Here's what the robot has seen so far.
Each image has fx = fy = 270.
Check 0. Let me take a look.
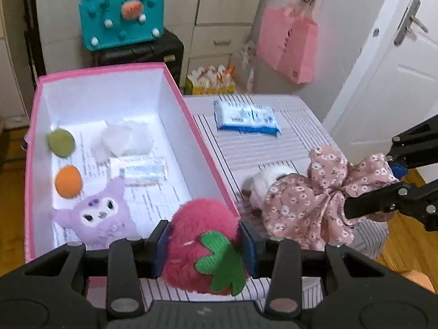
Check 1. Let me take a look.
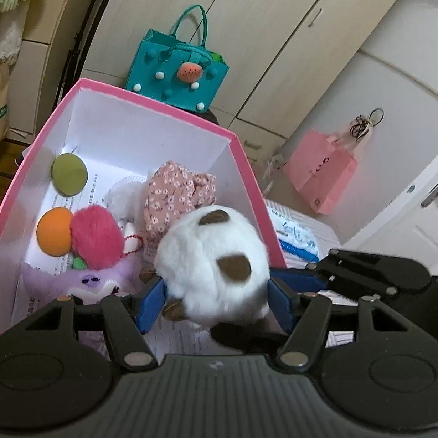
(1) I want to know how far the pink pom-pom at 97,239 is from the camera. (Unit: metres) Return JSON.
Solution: {"estimate_m": 0.196}
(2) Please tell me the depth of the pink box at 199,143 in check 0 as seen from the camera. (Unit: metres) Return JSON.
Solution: {"estimate_m": 0.323}
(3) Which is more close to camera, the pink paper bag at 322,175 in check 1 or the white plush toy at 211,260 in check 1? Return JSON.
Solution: {"estimate": "white plush toy"}
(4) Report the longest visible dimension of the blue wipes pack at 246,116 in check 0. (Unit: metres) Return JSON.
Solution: {"estimate_m": 0.123}
